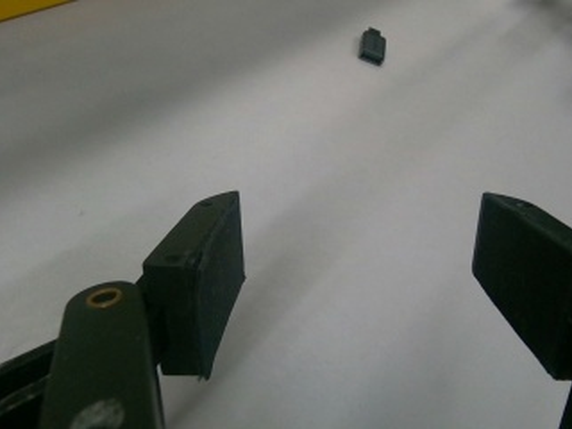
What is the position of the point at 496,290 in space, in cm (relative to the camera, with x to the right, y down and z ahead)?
(5.1, 1.8, 9.0)

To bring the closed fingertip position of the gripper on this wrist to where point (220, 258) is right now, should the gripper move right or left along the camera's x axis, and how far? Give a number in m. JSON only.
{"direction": "left", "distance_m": 0.034}

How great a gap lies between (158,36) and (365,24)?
0.126 meters

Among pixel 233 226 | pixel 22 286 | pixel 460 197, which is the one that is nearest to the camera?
pixel 233 226

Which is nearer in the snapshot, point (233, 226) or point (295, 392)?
point (233, 226)

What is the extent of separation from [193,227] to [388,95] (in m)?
0.165

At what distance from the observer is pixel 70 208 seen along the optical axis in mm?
141

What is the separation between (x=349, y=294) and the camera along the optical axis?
0.496 ft

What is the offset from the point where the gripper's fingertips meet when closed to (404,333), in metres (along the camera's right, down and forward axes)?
(0.027, 0.045, 0.039)

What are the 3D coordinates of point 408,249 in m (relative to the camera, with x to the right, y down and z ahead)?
(0.054, 0.015, 0.168)

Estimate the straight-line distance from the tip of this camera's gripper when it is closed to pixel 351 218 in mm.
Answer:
58

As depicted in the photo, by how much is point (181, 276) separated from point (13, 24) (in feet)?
0.538

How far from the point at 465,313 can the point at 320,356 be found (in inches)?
2.71

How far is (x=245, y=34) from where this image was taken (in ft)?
0.671

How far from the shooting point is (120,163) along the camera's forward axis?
0.153 m

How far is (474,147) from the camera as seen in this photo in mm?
211

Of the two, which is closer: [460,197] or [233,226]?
[233,226]

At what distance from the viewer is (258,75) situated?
0.634ft

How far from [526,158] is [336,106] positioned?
0.121 m

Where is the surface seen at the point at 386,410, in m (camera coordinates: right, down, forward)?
(0.036, 0.069, 0.134)

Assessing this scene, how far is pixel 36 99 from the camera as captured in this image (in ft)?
0.516

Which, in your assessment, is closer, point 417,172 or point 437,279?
point 437,279

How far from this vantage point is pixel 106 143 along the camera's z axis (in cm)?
15.6

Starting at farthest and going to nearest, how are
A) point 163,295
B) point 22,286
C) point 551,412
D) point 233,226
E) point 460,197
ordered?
point 460,197
point 551,412
point 22,286
point 233,226
point 163,295

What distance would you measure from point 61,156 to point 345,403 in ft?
0.443

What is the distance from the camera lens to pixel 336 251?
15.9cm

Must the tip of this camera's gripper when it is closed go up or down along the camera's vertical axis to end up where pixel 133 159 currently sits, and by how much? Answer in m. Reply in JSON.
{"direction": "up", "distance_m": 0.023}
